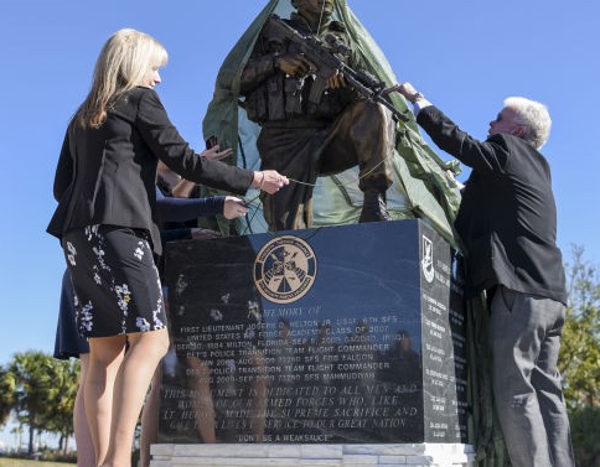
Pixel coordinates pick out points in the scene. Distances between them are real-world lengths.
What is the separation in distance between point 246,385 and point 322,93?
6.27ft

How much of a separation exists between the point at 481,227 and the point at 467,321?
1.90 feet

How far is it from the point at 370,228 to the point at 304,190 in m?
1.05

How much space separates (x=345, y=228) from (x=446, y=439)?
3.87 feet

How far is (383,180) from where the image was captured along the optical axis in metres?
4.77

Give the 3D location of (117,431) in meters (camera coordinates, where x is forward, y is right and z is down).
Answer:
(3.18, -0.71, 0.77)

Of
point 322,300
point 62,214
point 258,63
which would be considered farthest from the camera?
point 258,63

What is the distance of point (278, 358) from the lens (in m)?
4.10

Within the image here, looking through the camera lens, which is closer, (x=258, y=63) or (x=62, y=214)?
(x=62, y=214)

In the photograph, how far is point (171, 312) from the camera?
14.6 feet

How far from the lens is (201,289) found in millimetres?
4403

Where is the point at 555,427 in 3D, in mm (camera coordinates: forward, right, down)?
(4624, 1450, 1102)

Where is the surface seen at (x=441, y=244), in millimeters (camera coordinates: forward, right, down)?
(4386, 761, 60)

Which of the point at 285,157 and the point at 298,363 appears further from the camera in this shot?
the point at 285,157

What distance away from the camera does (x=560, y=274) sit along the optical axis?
4654mm

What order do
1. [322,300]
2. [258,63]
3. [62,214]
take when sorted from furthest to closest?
[258,63], [322,300], [62,214]

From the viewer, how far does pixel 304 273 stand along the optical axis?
163 inches

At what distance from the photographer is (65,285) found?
447 cm

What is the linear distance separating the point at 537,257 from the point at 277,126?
5.95 feet

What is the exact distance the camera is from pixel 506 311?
451 centimetres

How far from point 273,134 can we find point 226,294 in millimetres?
1357

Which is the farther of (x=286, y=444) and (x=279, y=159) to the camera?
(x=279, y=159)

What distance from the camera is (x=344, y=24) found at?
5.61 m
